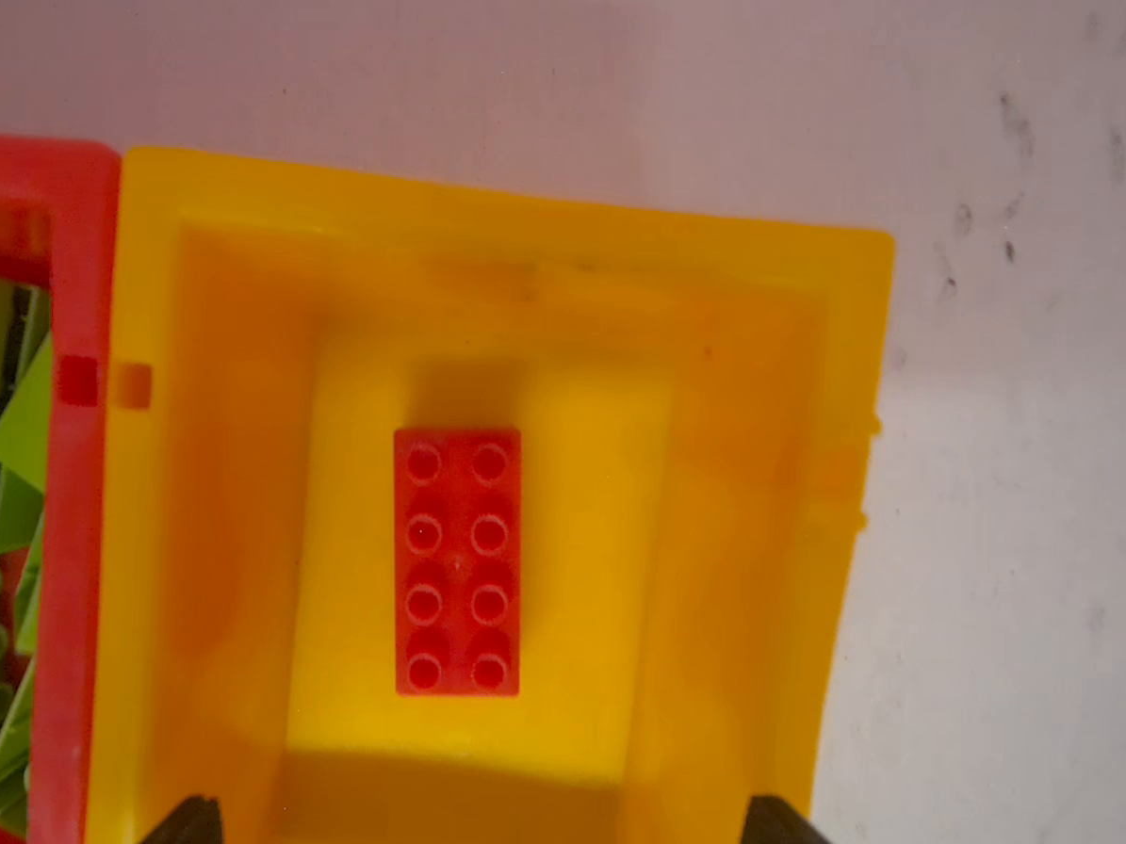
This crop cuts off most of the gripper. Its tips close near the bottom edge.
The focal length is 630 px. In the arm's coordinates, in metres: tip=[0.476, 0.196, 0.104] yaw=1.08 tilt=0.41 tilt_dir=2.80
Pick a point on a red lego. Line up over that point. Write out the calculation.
Red lego: at (455, 468)
Going straight down, the gripper lands at: (483, 679)
Error right in the picture ≈ -0.007 m
Error up in the picture ≈ 0.047 m
Picture right, in the arm's axes = (cos(yaw), sin(yaw)) = (cos(1.08), sin(1.08)) = (0.471, 0.882)
Picture up, in the arm's axes = (-sin(yaw), cos(yaw)) = (-0.882, 0.471)
Move = error right × picture right + error up × picture up = -0.007 × (0.471, 0.882) + 0.047 × (-0.882, 0.471) = (-0.045, 0.016) m
Target = tip + move = (0.476, 0.196) + (-0.045, 0.016) = (0.431, 0.212) m
Distance to move = √((-0.045)² + 0.016²) = 0.048 m
Lined up to begin with (within 0.02 m)? 0.048 ≥ 0.02, so no
